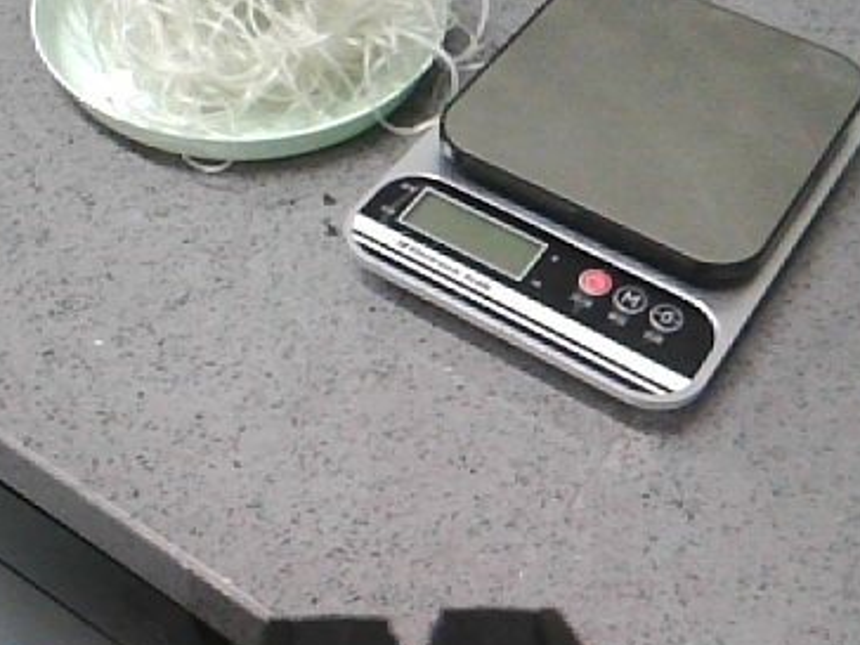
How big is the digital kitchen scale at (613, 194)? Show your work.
Actual size ~ 14.1 cm
Opposite edges: (473, 78), (777, 270)
Size in the image = sqrt((777 - 473)**2 + (270 - 78)**2) = 360 px
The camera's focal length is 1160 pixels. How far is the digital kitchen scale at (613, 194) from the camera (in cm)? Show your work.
Distance = focal length * actual size / size in the image = 1160 * 14.1 / 360 = 45.4 cm
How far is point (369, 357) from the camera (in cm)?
42.9
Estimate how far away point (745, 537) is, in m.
0.39
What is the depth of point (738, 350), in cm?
43.7
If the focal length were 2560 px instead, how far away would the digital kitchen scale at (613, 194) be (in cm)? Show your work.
Distance = focal length * actual size / size in the image = 2560 * 14.1 / 360 = 100.3 cm
